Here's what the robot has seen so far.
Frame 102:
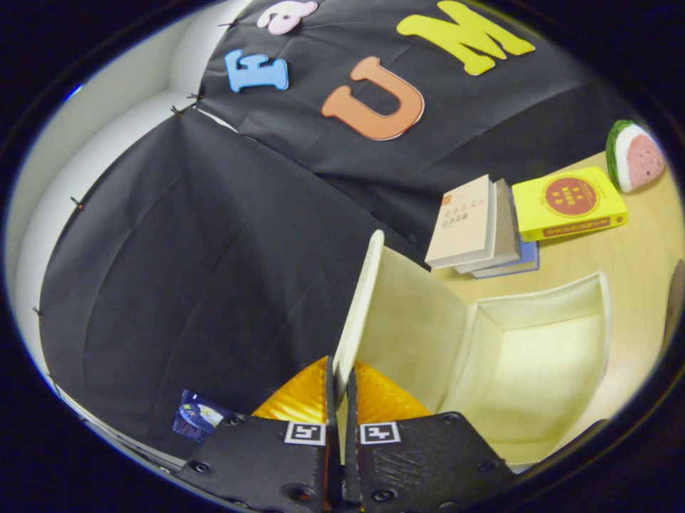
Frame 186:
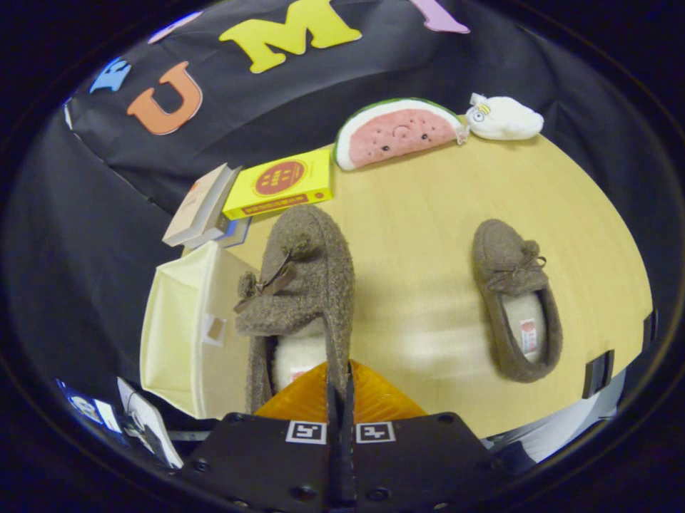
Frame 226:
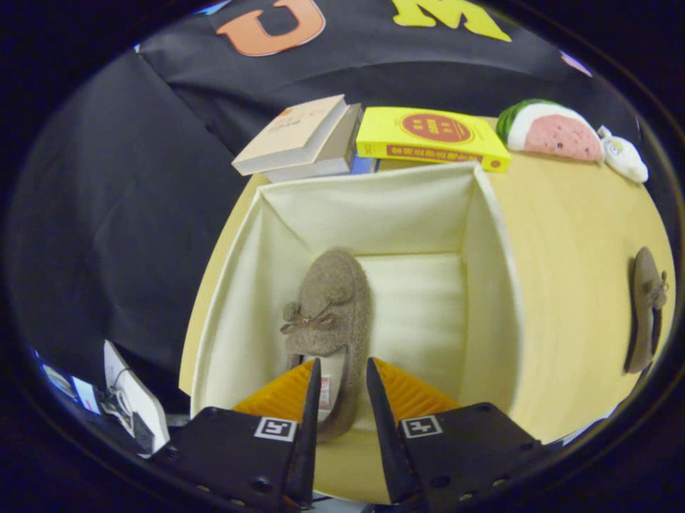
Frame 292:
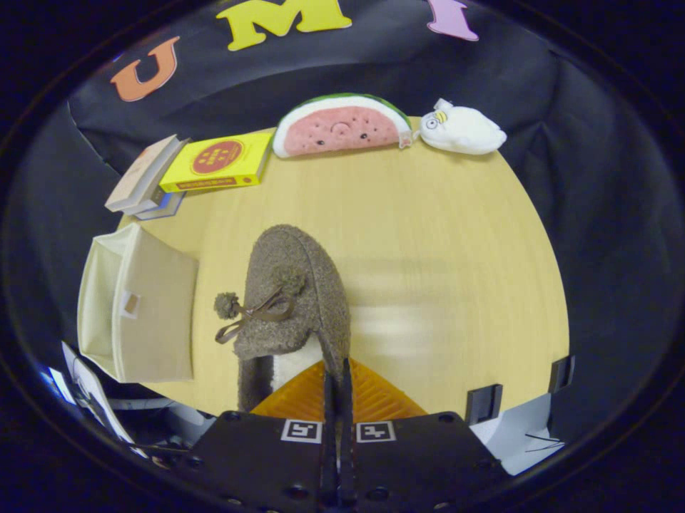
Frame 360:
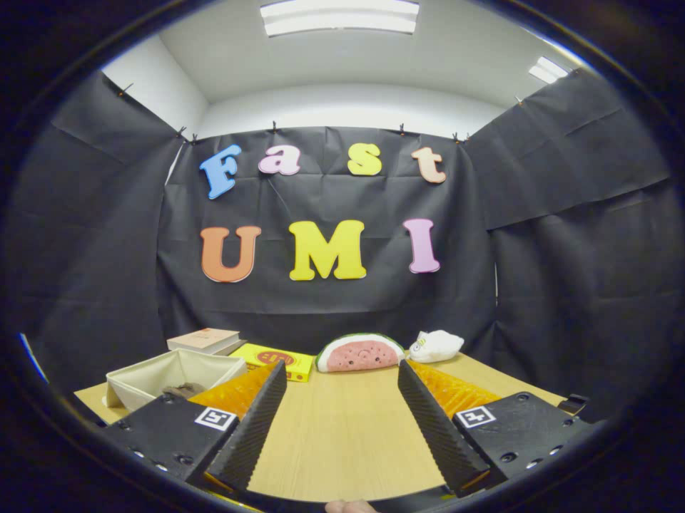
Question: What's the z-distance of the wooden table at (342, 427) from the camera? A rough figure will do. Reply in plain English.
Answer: Along the camera's viewing axis, the wooden table at (342, 427) is 35 cm out.

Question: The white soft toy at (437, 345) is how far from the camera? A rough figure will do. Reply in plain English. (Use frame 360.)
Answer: In camera coordinates, the white soft toy at (437, 345) has a depth of 70 cm.

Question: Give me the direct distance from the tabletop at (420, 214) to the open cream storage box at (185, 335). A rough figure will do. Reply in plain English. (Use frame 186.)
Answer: The actual distance between the tabletop at (420, 214) and the open cream storage box at (185, 335) is close to 51 cm.

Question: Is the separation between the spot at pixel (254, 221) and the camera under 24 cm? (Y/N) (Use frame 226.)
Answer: Y

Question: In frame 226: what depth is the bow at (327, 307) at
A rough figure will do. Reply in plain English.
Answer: Along the camera's viewing axis, the bow at (327, 307) is 21 cm out.

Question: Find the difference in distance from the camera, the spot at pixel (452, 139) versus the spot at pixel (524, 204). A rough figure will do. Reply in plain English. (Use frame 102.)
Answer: The spot at pixel (452, 139) sits deeper in the scene than the spot at pixel (524, 204), by 20 cm.

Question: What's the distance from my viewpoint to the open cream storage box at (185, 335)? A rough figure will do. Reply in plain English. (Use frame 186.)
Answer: The camera depth at the open cream storage box at (185, 335) is 34 cm.

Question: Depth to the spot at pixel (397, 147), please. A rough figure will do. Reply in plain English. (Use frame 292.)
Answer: The camera depth at the spot at pixel (397, 147) is 49 cm.

